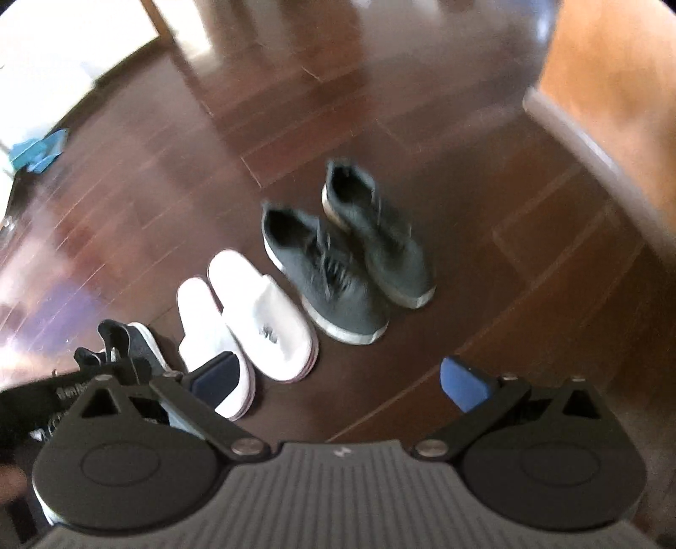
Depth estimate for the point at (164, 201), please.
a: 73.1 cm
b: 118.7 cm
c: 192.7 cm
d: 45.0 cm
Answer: a
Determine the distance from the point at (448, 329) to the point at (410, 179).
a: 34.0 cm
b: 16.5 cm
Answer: a
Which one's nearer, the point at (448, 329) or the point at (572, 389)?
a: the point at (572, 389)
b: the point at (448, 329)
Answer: a
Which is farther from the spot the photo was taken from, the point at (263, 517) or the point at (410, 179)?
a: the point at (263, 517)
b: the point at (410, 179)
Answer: b
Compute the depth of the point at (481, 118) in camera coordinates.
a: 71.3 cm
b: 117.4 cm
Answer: a
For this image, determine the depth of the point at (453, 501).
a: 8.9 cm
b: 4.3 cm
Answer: b
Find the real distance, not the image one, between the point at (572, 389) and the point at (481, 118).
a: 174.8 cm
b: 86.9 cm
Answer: b
